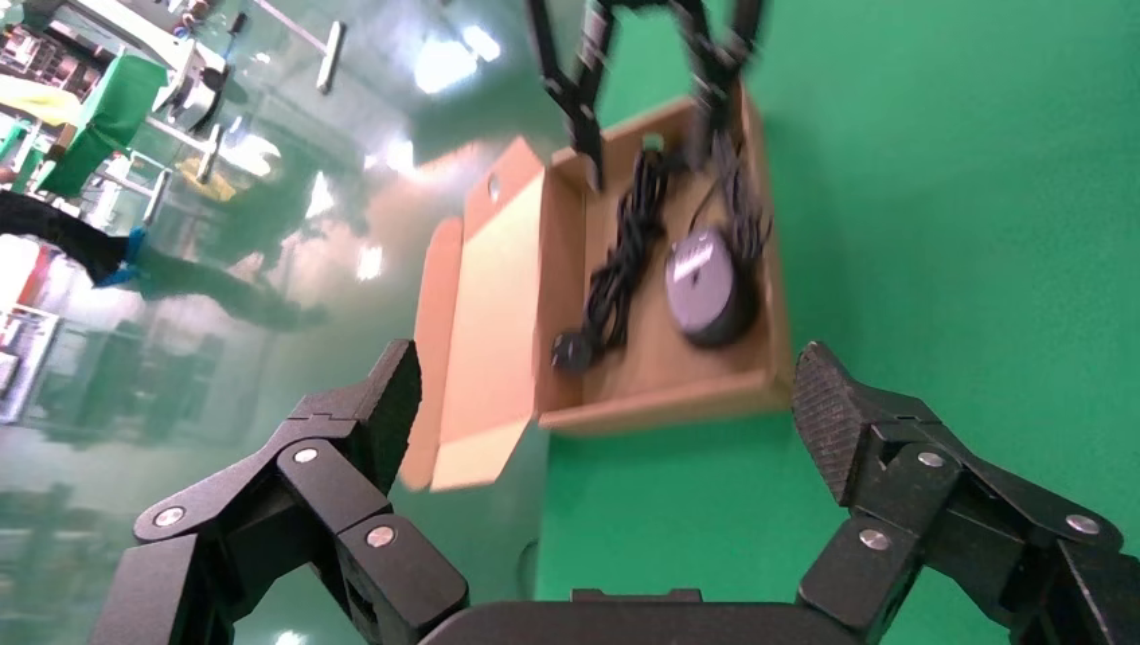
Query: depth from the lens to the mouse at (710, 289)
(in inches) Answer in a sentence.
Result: The camera sees the mouse at (710, 289) at a depth of 15.4 inches.
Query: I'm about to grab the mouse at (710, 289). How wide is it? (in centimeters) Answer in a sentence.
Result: A grasp on the mouse at (710, 289) requires a jaw opening of about 5.6 centimeters.
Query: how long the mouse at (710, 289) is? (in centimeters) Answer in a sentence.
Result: The object referred to as the mouse at (710, 289) is roughly 7.9 centimeters long.
